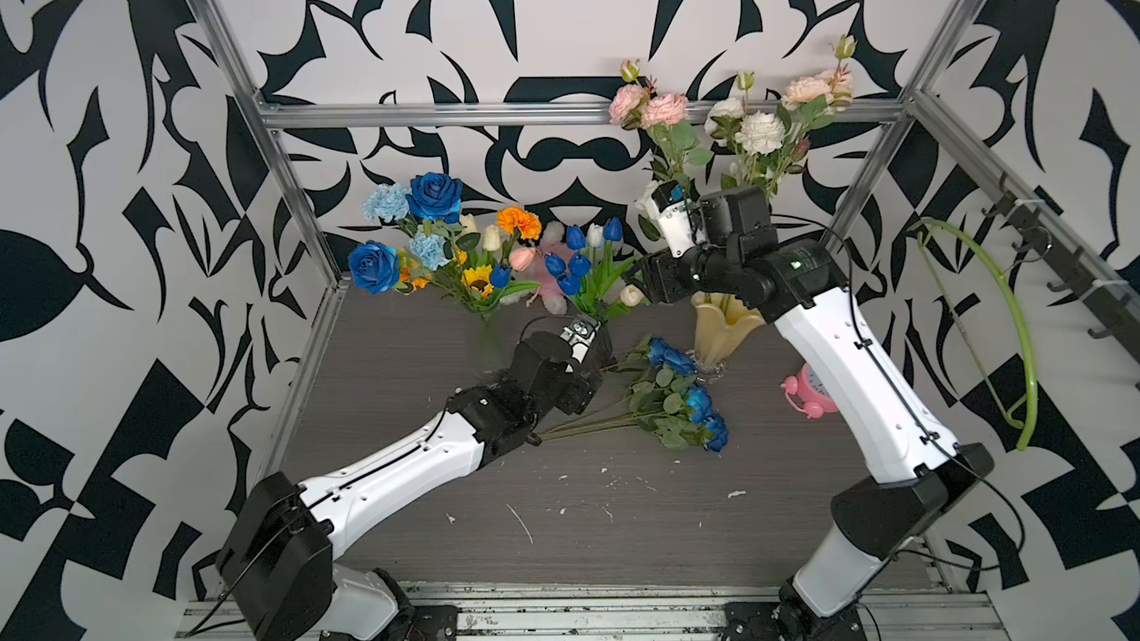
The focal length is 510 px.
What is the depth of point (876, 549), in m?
0.485
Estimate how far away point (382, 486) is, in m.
0.473
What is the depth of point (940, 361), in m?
0.880
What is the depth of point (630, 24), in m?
0.845
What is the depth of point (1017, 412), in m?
0.706
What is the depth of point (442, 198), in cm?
63.3
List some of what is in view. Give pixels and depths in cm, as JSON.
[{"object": "blue rose low", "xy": [717, 438], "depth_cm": 91.1}, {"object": "blue rose", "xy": [660, 353], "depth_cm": 102.5}, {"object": "mixed sunflower bouquet", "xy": [420, 232], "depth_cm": 66.8}, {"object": "green curved hose", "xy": [1028, 437], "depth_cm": 68.4}, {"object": "black hook rail", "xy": [1091, 279], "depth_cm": 60.4}]
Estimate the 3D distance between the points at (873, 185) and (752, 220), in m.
0.714
